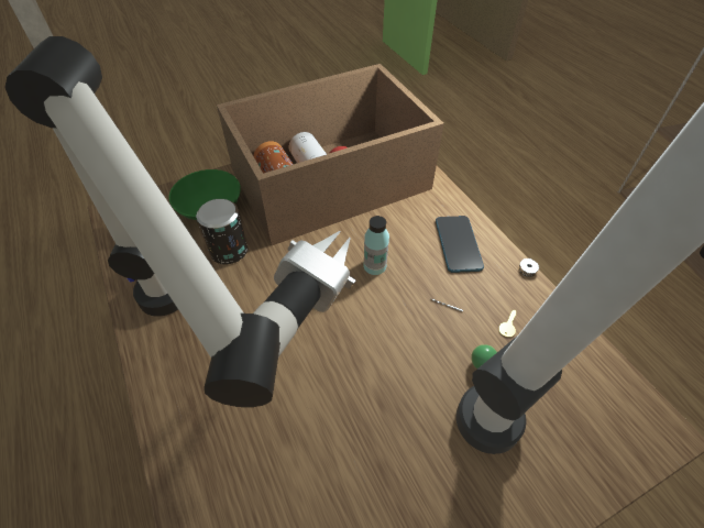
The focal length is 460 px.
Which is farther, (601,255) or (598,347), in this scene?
(598,347)

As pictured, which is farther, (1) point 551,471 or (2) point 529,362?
(1) point 551,471

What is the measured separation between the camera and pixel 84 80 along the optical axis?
51.5 centimetres

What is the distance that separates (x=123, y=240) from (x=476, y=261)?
615mm

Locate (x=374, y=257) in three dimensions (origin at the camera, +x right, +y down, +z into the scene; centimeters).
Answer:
(4.1, -1.1, 83.8)

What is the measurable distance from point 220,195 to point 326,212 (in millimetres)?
255

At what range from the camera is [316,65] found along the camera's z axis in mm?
2623

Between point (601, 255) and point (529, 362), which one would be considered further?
point (529, 362)

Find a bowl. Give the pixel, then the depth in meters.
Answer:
(202, 190), 1.014 meters

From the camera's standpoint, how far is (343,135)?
113.0cm

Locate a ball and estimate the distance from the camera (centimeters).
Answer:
(482, 354), 72.5 centimeters

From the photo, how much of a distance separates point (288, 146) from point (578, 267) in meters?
0.814

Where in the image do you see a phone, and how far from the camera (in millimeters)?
[459,244], 915 millimeters

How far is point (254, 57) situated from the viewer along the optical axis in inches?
105.47

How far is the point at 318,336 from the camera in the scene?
0.793 meters

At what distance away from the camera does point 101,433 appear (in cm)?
130.6

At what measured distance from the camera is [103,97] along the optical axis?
241.0 centimetres

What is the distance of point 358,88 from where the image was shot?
1051 mm

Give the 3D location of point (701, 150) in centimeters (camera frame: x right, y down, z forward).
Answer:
(20.2, -6.6, 26.6)

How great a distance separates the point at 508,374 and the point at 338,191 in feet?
1.635

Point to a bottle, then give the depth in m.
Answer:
[376, 245], 0.812 m
